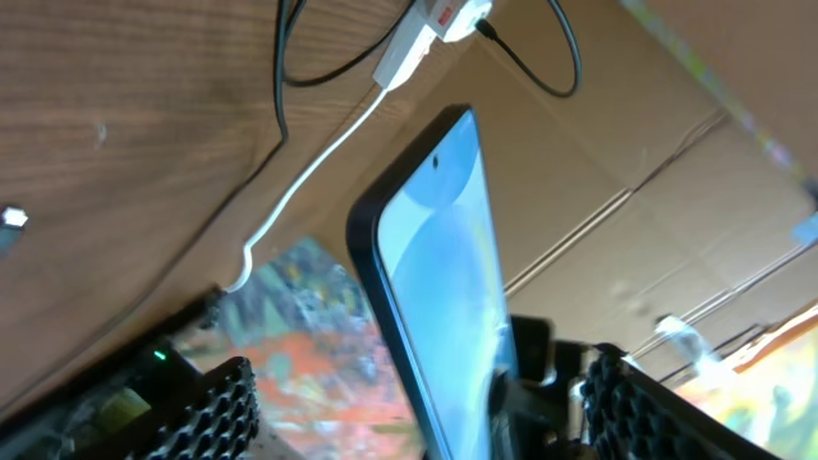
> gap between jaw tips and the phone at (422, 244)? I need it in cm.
about 3.2 cm
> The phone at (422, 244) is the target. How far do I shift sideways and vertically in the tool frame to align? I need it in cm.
0.4 cm right, 2.2 cm up
